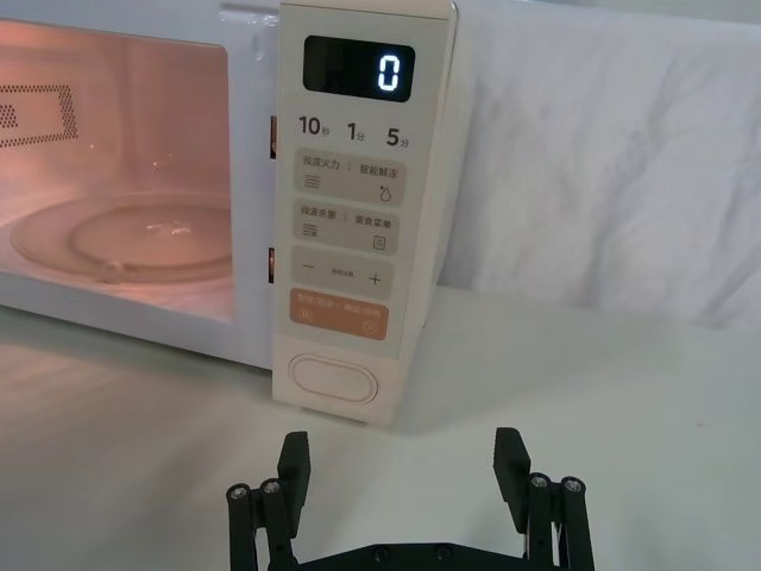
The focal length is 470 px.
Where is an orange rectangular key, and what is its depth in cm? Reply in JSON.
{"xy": [341, 314], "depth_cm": 27.1}
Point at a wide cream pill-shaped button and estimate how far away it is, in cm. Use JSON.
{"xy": [334, 381], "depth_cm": 29.2}
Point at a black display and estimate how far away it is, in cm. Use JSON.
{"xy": [358, 67], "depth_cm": 21.6}
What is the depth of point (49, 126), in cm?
50.0
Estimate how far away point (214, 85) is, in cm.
55.0
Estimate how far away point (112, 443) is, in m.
0.278
